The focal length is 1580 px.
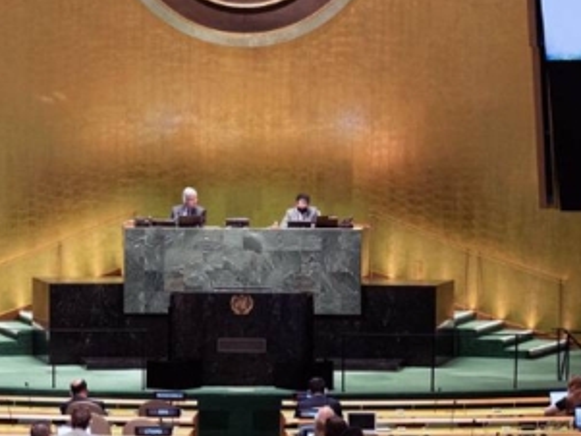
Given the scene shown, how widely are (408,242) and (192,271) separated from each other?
431cm

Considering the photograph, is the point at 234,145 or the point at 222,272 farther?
the point at 234,145

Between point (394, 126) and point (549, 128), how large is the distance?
4543 millimetres

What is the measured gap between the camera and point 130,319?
63.7 feet

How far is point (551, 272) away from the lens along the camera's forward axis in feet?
72.4

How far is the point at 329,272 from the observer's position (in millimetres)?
19361

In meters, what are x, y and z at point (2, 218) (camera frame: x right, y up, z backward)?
(-4.02, -0.01, -21.98)

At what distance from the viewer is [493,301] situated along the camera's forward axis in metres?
22.1

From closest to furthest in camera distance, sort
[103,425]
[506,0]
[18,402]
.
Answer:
[103,425]
[18,402]
[506,0]

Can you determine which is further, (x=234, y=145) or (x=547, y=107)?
(x=234, y=145)

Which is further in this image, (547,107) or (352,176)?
(352,176)

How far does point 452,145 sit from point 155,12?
4631mm

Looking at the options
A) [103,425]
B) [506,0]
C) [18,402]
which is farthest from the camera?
[506,0]

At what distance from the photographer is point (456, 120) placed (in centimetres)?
2238

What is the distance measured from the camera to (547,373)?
19283mm

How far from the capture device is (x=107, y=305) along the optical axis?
64.2 feet

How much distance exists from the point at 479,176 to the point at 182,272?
5201mm

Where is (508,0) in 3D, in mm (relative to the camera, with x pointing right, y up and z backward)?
(3050, 3038, -22144)

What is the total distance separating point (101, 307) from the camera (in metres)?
19.6

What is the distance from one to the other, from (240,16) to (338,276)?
16.5 feet

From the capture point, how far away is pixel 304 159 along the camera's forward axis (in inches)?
892

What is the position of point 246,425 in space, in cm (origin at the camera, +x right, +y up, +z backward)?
(-48, -222, -1690)

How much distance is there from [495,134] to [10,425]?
407 inches
